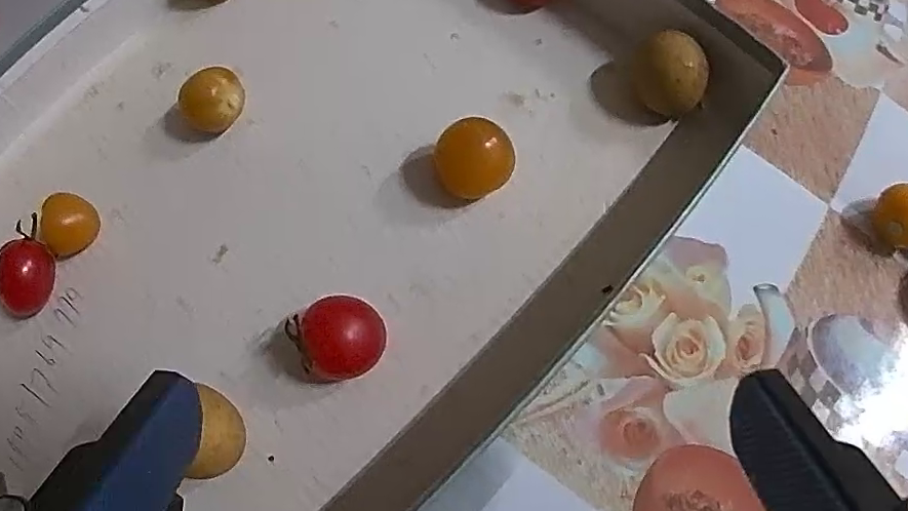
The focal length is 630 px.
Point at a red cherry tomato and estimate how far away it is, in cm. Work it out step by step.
Position in the image: (339, 332)
Endpoints: (302, 355), (380, 317)
Apparent size = √((380 - 302)² + (355 - 317)²) = 87 px
Physical size ≈ 2.2 cm
Distance from the camera = focal length × physical size / apparent size = 630 × 2.2 / 87 = 15.9 cm
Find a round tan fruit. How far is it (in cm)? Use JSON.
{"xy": [220, 448], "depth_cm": 14.2}
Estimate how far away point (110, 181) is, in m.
0.20
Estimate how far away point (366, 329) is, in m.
0.16
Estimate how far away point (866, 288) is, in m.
0.18
